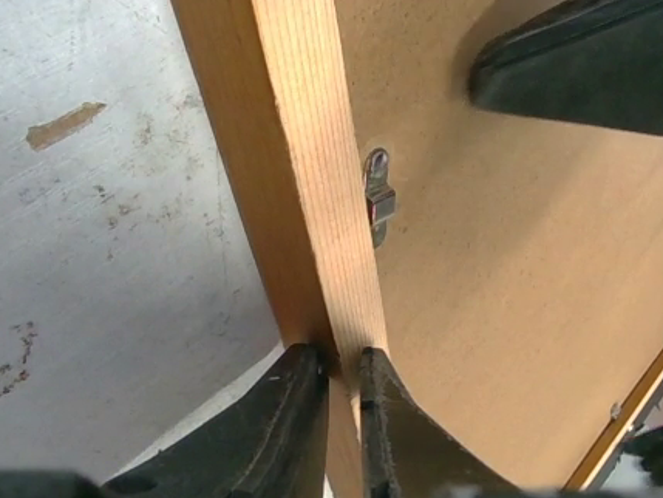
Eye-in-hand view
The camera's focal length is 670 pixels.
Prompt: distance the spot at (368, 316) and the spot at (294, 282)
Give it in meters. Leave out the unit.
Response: 0.019

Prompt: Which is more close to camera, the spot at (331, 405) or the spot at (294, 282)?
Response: spot at (294, 282)

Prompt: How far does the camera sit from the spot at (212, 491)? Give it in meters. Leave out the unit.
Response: 0.069

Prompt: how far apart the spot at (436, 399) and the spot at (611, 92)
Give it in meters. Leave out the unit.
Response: 0.111

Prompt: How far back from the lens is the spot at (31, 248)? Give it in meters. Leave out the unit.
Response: 0.103

